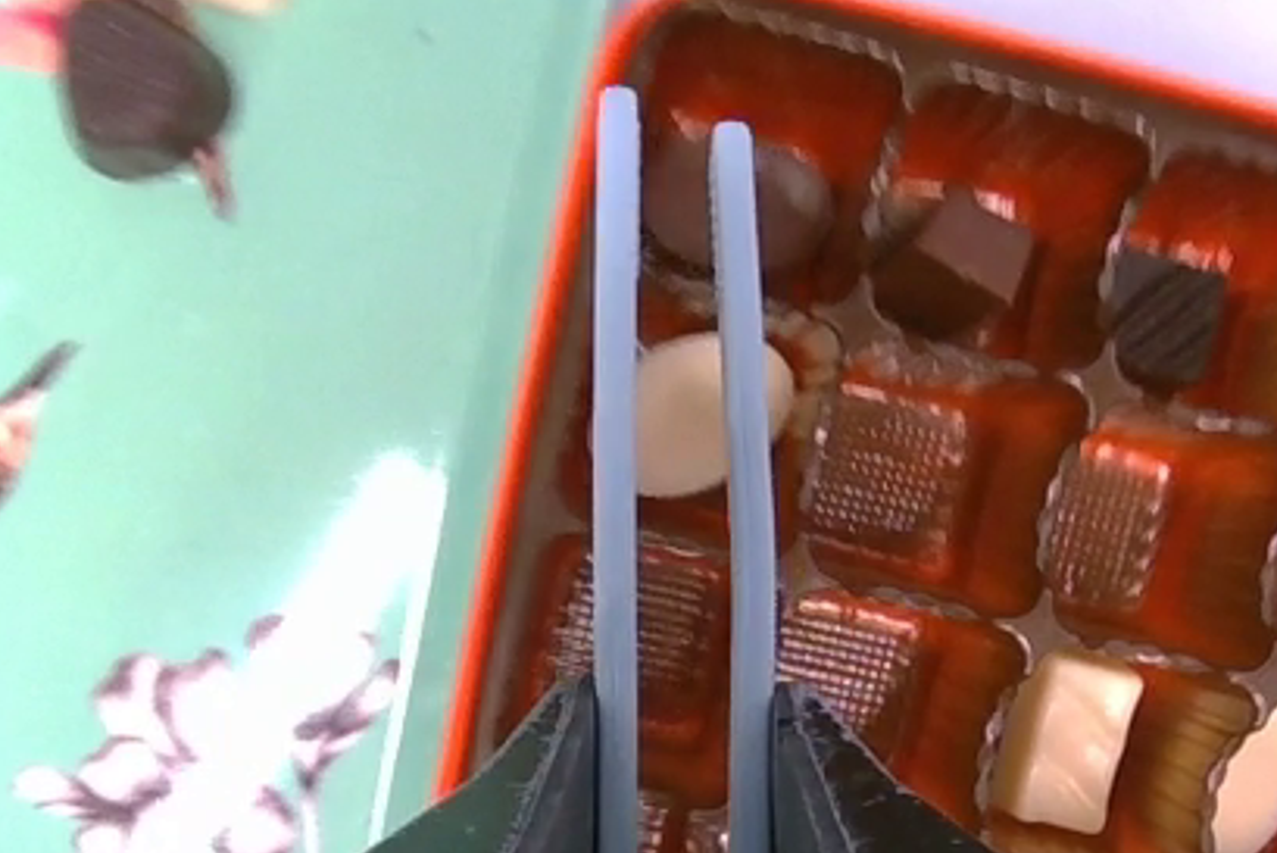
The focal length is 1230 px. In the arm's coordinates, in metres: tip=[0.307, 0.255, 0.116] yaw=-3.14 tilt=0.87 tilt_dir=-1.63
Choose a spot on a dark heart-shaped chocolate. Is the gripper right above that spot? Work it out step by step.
Dark heart-shaped chocolate: at (151, 98)
Going straight down, the gripper lands at: (660, 641)
Gap right in the image ≈ -0.091 m
Gap up in the image ≈ 0.098 m
Image right, in the arm's axes = (cos(yaw), sin(yaw)) = (cos(-3.14), sin(-3.14)) = (-1.000, -0.002)
Image up, in the arm's axes = (-sin(yaw), cos(yaw)) = (0.002, -1.000)
Move = gap right × image right + gap up × image up = -0.091 × (-1.000, -0.002) + 0.098 × (0.002, -1.000) = (0.091, -0.098) m
New position = tip + move = (0.307, 0.255) + (0.091, -0.098) = (0.398, 0.157) m
Distance to move = √(0.091² + (-0.098)²) = 0.134 m
Lined up (within 0.02 m)? 0.134 ≥ 0.02, so no
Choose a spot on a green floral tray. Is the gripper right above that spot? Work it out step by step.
Green floral tray: at (151, 457)
Going straight down, the gripper lands at: (660, 641)
Gap right in the image ≈ -0.099 m
Gap up in the image ≈ 0.036 m
Image right, in the arm's axes = (cos(yaw), sin(yaw)) = (cos(-3.14), sin(-3.14)) = (-1.000, -0.002)
Image up, in the arm's axes = (-sin(yaw), cos(yaw)) = (0.002, -1.000)
Move = gap right × image right + gap up × image up = -0.099 × (-1.000, -0.002) + 0.036 × (0.002, -1.000) = (0.099, -0.036) m
New position = tip + move = (0.307, 0.255) + (0.099, -0.036) = (0.406, 0.219) m
Distance to move = √(0.099² + (-0.036)²) = 0.105 m
Lined up (within 0.02 m)? 0.105 ≥ 0.02, so no
